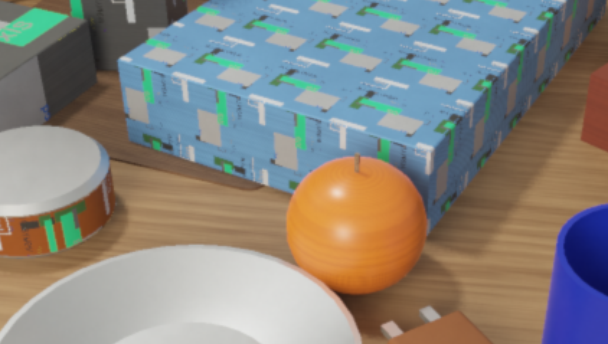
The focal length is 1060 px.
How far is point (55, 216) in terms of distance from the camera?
56.3cm

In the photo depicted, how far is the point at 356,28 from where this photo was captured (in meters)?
0.67

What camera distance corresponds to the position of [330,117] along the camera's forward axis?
57.8cm

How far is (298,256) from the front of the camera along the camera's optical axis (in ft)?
1.73

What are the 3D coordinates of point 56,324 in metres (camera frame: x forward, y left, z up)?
(0.509, 0.116, -0.072)

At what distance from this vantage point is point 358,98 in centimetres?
59.4

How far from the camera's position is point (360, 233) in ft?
1.65

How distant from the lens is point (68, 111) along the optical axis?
0.70m

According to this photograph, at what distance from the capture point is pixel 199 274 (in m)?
0.54

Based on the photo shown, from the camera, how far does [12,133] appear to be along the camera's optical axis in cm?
61.5
